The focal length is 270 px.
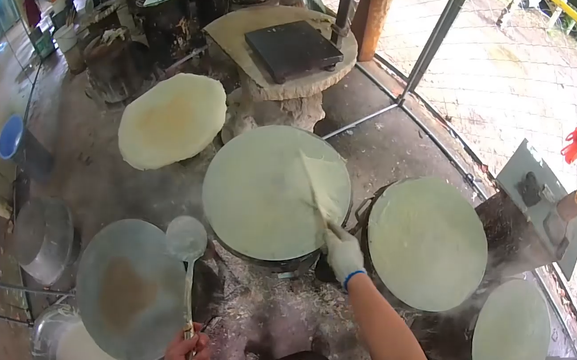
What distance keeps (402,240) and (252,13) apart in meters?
1.442

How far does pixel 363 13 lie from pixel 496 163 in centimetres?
182.9

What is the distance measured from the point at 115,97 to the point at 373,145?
2.007 metres

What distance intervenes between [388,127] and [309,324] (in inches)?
57.34

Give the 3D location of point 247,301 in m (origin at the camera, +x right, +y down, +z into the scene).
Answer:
(-0.232, 0.634, 1.324)

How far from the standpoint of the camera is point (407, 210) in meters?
0.692

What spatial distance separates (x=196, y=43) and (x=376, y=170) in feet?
5.659

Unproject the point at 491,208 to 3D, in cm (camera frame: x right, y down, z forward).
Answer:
(78.1, 9.9, 83.4)

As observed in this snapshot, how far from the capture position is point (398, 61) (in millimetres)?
2548

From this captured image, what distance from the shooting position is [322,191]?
70.1 centimetres

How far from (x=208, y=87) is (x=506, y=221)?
111.1cm

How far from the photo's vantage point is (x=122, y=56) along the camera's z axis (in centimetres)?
146.4

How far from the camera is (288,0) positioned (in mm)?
2121

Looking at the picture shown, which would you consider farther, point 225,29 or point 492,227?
point 225,29

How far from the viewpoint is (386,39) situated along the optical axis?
2.856 metres

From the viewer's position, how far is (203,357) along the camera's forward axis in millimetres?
357

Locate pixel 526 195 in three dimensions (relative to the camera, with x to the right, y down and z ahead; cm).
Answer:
(75.6, 3.4, 62.3)

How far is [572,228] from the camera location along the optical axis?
60.8 centimetres

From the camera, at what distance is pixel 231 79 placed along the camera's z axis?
83.63 inches
